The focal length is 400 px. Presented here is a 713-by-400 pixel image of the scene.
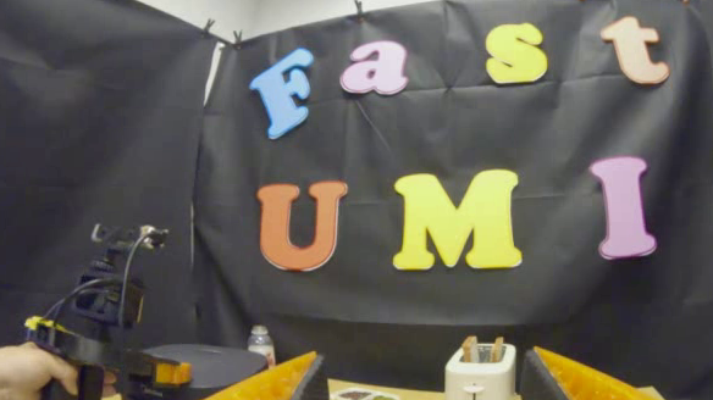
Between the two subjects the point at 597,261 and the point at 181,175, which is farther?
the point at 181,175

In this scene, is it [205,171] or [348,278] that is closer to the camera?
[348,278]

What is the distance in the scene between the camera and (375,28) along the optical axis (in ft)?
4.474

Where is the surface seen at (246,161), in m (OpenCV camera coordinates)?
(-0.406, -0.157, 1.390)

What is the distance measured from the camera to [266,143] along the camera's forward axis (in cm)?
137.8

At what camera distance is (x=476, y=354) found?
0.739 meters

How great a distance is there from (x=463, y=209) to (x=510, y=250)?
0.637 feet

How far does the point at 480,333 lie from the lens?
994 millimetres

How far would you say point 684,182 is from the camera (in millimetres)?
824

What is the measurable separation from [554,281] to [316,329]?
2.371ft

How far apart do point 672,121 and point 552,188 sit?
454 mm

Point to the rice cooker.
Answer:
[204,367]

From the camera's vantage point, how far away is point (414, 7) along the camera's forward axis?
1.327m

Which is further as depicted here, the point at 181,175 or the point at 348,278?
the point at 181,175

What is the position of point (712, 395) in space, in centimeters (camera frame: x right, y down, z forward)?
(100.1, 66.6, 63.7)

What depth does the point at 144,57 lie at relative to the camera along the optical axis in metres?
1.234

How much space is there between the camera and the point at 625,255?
864 millimetres

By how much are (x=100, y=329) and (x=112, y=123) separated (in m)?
1.055
